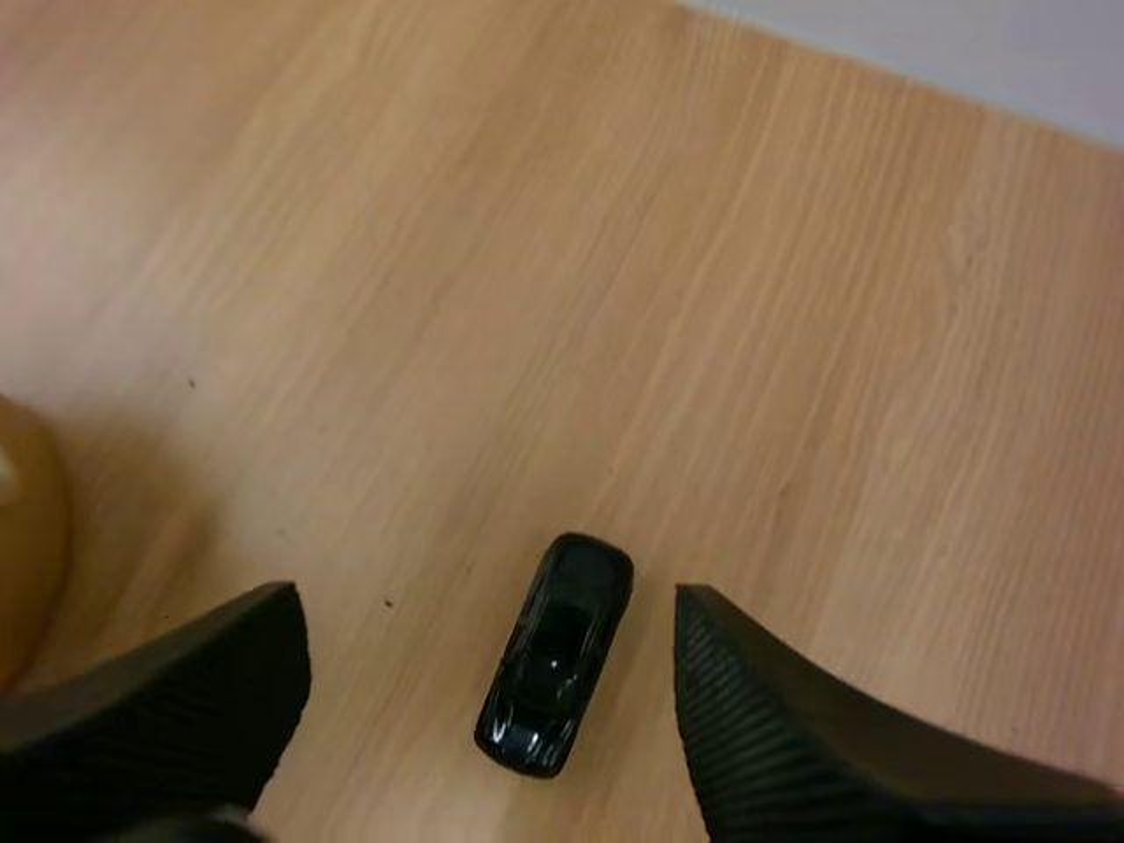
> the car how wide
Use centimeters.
2.7 cm.
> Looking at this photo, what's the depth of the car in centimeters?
18.7 cm.
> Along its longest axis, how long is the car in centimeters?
6.6 cm.
